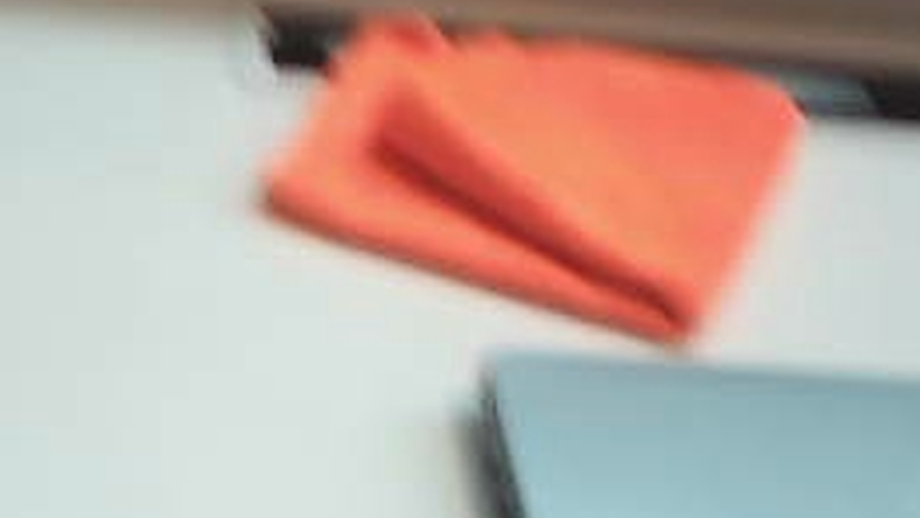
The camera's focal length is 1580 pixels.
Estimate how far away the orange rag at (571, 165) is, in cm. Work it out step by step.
True size ≈ 16.2 cm
Edge pixels: (326, 87), (753, 223)
Size in the image = √((753 - 326)² + (223 - 87)²) = 448 px
Depth = focal length × true size / size in the image = 1580 × 16.2 / 448 = 57.1 cm
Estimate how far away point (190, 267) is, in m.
0.517
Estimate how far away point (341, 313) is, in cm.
50.9
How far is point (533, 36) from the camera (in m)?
0.704
